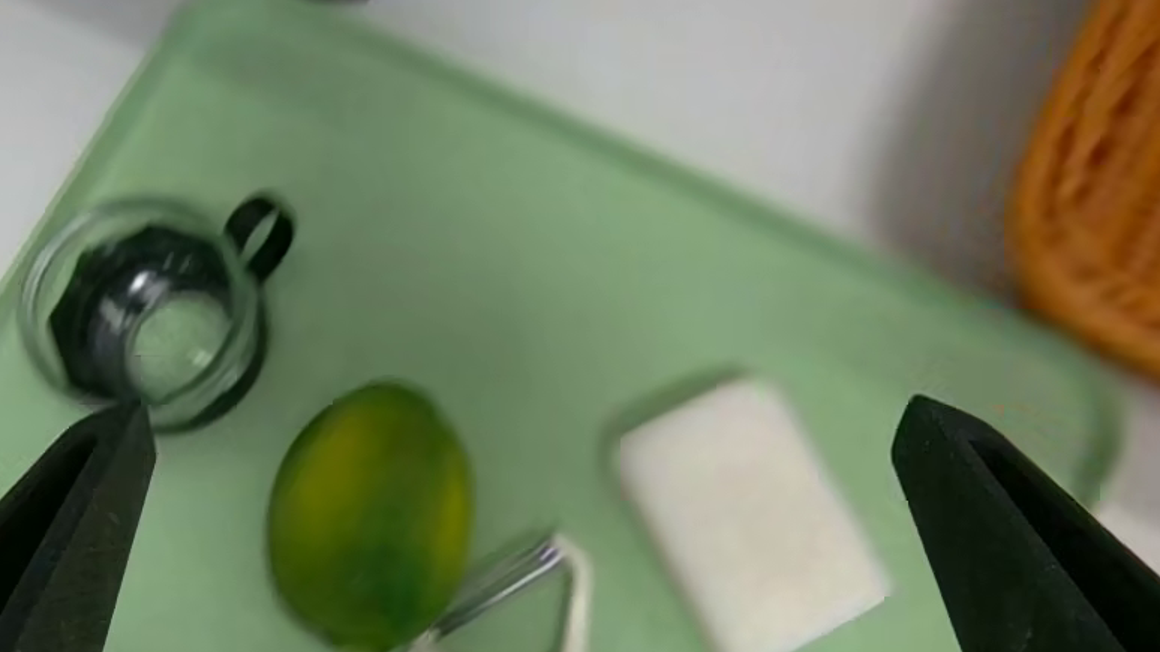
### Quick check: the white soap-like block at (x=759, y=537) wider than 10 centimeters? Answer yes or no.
no

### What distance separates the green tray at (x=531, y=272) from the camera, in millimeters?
I'd estimate 360 millimeters.

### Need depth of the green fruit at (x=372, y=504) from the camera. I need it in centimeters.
28.6 centimeters, roughly.

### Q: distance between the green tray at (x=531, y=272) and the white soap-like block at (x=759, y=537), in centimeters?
Somewhere around 12.7 centimeters.

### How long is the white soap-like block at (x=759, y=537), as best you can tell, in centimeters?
About 8.4 centimeters, I think.

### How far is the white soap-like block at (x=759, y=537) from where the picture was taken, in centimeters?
I'd estimate 31.1 centimeters.

